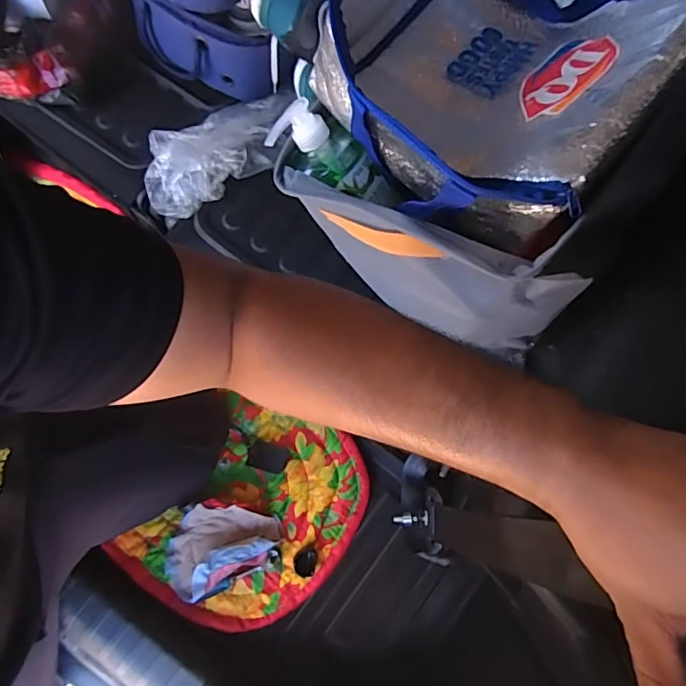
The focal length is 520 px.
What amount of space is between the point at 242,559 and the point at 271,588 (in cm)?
6.8

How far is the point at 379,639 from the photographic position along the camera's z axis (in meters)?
0.724

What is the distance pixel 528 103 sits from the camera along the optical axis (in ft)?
1.616

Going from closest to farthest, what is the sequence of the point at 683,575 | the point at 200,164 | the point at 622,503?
the point at 683,575
the point at 622,503
the point at 200,164

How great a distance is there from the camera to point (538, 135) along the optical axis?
45.0 cm

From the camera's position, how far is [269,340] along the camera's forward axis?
31.5cm

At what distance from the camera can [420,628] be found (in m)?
0.718

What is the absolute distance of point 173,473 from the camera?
2.256 ft

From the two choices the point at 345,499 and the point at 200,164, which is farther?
the point at 345,499

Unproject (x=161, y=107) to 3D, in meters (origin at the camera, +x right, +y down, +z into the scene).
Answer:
(-0.252, -0.327, 0.720)

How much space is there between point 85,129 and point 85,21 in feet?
0.463

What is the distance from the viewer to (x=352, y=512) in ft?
2.574

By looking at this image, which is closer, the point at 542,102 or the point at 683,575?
the point at 683,575

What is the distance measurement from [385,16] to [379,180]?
178 mm

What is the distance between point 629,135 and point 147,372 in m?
0.402

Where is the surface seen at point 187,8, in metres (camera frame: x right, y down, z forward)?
(-0.184, -0.396, 0.617)

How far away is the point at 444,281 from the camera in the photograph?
0.542 metres

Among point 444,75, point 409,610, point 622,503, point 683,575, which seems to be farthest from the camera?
point 409,610

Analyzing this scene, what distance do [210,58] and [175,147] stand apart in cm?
12.6

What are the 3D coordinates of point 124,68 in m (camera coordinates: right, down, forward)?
(-0.300, -0.376, 0.711)

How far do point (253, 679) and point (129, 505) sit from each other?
0.890ft

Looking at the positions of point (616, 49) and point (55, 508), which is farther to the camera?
point (55, 508)

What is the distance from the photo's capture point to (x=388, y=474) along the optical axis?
2.567ft
